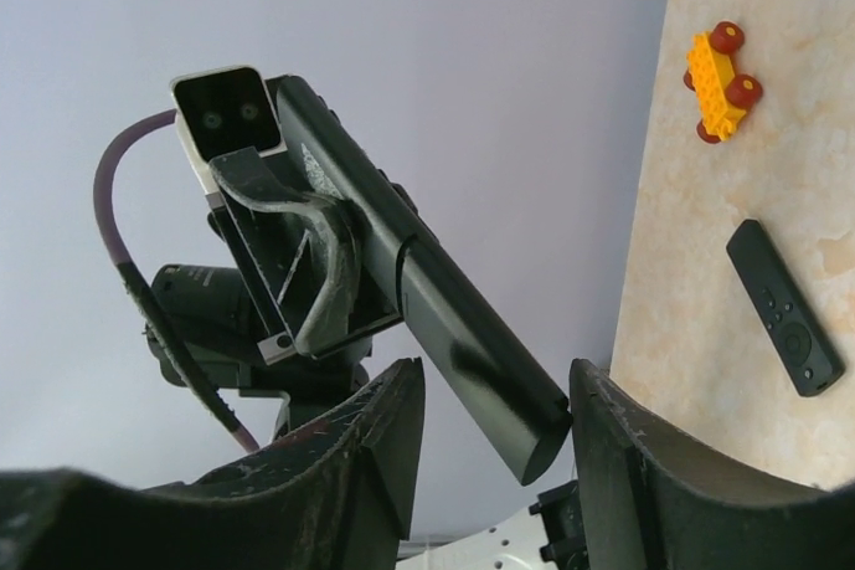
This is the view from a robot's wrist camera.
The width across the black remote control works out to 35 mm.
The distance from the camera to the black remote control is 372 mm.
